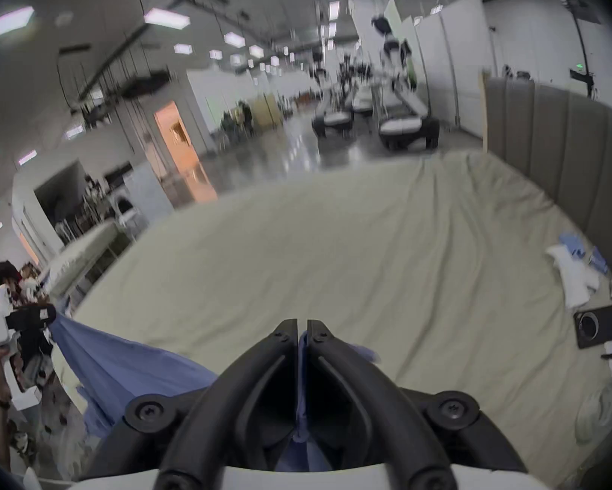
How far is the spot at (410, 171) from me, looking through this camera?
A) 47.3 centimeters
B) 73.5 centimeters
B)
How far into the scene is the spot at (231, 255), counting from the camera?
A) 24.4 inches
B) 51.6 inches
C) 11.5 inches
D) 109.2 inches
A)
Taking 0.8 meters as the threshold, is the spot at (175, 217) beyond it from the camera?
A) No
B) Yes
B)
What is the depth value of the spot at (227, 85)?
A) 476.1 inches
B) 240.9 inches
B)
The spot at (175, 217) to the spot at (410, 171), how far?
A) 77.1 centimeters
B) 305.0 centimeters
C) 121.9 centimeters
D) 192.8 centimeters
C)
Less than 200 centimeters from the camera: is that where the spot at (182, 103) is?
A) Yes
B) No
B)
